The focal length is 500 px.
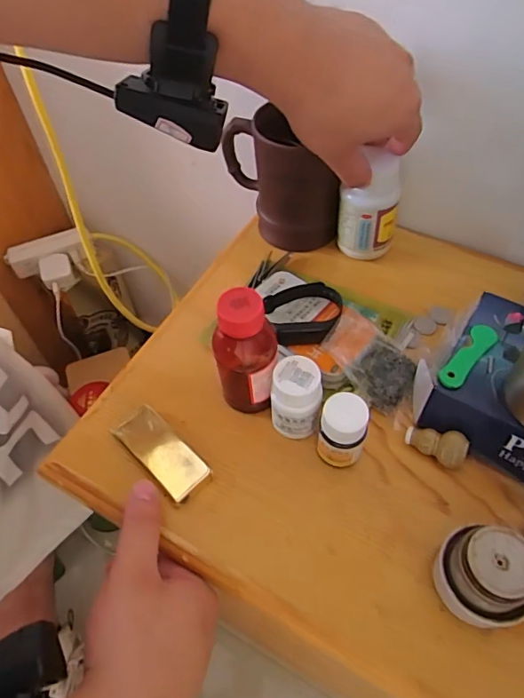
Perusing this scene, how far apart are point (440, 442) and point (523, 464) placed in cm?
5.3

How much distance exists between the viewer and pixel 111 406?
38.8 cm

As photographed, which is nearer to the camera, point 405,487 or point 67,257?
point 405,487

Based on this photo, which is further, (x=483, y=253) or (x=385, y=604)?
(x=483, y=253)

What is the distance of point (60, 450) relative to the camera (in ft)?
1.21

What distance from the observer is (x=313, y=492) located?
0.34 metres

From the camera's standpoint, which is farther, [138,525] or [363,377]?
[363,377]

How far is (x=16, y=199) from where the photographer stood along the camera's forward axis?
2.339ft

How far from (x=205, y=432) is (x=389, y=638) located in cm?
17.9

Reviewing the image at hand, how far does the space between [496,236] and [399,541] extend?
0.995 feet

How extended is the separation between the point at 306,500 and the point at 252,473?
0.04 meters

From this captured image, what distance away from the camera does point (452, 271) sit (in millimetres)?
458

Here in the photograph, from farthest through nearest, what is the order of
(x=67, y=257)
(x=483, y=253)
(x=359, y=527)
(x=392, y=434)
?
1. (x=67, y=257)
2. (x=483, y=253)
3. (x=392, y=434)
4. (x=359, y=527)

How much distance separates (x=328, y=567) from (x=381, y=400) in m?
0.12

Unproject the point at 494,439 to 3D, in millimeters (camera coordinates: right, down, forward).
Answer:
(155, 60, 333)

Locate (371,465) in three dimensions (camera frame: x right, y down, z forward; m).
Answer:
(0.077, 0.082, 0.350)

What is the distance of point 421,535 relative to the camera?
321 millimetres

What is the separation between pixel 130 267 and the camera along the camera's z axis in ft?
2.53

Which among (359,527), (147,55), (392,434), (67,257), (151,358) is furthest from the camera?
(67,257)

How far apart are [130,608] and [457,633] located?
0.19 meters

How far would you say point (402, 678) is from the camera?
0.915ft

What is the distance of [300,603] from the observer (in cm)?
30.3

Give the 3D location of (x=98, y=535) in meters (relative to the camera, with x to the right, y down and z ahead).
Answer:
(-0.269, 0.307, 0.818)
